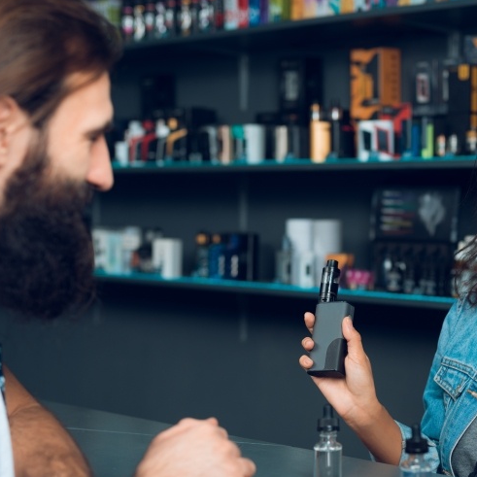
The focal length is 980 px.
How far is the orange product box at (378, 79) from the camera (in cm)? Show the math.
Opposite edges: (372, 47), (372, 118)
Real size ≈ 24.9 cm
Size in pixels = 118 - 47 = 71 px
Depth = focal length * real size / size in pixels = 980 * 24.9 / 71 = 343.7 cm
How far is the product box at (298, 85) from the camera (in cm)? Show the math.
Opposite edges: (305, 57), (305, 121)
Real size ≈ 24.1 cm
Size in pixels = 121 - 57 = 64 px
Depth = focal length * real size / size in pixels = 980 * 24.1 / 64 = 369.0 cm
